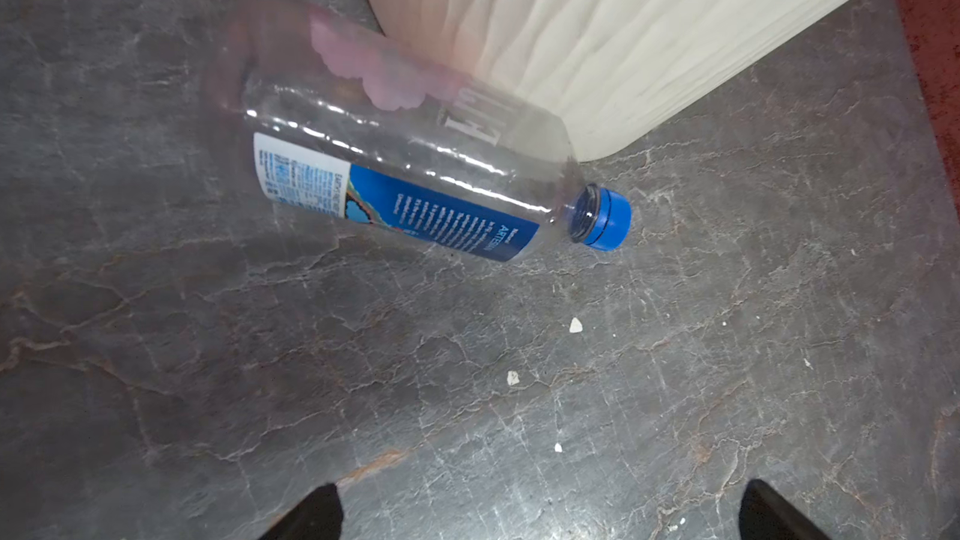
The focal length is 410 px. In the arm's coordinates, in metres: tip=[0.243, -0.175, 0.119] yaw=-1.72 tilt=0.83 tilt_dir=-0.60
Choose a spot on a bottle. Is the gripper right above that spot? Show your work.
Bottle: at (366, 135)
Going straight down, the gripper lands at: (432, 449)
Error right in the picture ≈ -0.044 m
Error up in the picture ≈ 0.107 m
Picture right, in the arm's axes = (cos(yaw), sin(yaw)) = (cos(-1.72), sin(-1.72)) = (-0.149, -0.989)
Picture up, in the arm's axes = (-sin(yaw), cos(yaw)) = (0.989, -0.149)
Move = error right · picture right + error up · picture up = -0.044 · (-0.149, -0.989) + 0.107 · (0.989, -0.149) = (0.112, 0.028) m
Goal = tip + move = (0.243, -0.175) + (0.112, 0.028) = (0.355, -0.147) m
Length of the move = √(0.112² + 0.028²) = 0.115 m
Lined up (within 0.02 m)? 0.115 ≥ 0.02, so no
